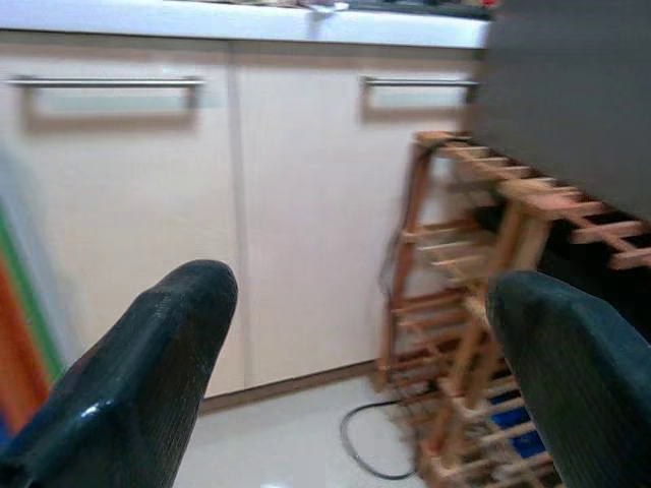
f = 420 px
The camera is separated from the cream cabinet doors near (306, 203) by 0.678 meters.
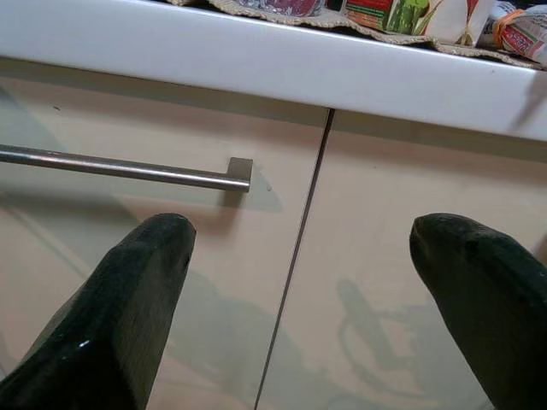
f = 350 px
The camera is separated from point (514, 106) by 0.189 meters.
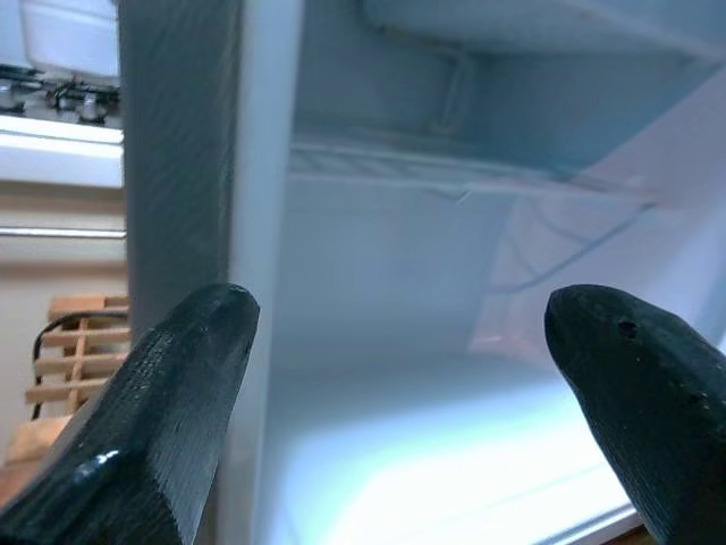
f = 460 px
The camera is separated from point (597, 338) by 0.081 meters.
